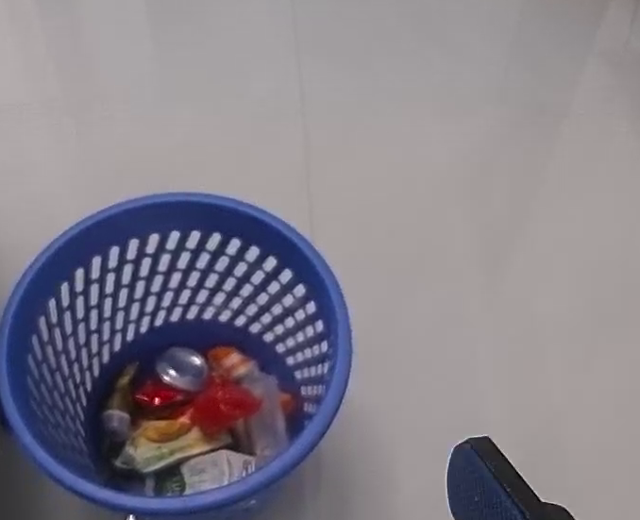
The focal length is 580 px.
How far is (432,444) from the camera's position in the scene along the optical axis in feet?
2.063

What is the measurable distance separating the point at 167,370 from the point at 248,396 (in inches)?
4.34

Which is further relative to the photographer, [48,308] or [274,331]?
[274,331]

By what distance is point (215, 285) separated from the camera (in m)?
0.540

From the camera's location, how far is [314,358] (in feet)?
1.588

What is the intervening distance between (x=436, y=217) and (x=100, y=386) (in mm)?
510

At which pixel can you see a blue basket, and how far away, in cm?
[55,310], 44.2 cm

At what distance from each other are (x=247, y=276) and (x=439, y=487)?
1.046 ft

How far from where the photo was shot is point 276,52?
1.034m

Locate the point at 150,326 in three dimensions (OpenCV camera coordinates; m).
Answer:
(-0.171, 0.067, 0.570)

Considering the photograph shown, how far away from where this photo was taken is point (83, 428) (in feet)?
1.640

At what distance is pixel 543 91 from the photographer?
40.57 inches

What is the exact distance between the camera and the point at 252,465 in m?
0.500

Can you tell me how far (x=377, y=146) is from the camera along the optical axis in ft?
2.940

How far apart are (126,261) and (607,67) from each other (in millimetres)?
1104

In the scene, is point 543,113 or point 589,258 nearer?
point 589,258

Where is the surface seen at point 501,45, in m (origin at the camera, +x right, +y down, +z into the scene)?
(0.391, -0.434, 1.112)

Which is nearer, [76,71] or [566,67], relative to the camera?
[76,71]
